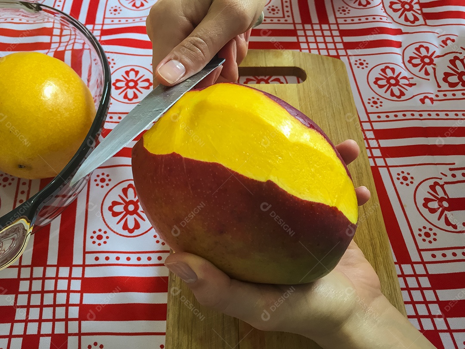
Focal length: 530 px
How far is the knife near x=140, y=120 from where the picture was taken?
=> 30.0 centimetres
